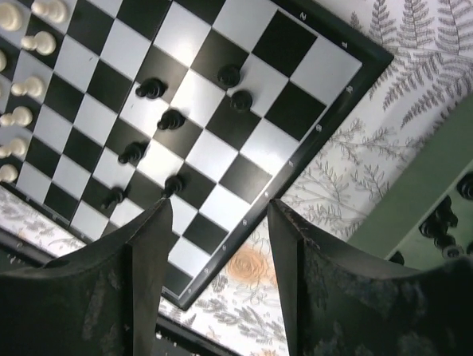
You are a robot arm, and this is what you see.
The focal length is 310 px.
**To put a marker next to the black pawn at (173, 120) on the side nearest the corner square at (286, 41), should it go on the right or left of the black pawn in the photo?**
Right.

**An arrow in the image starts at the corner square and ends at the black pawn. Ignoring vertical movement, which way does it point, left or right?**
Left.

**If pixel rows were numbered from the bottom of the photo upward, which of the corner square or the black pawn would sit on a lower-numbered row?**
The black pawn.

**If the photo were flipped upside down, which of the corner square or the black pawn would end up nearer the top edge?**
The black pawn.

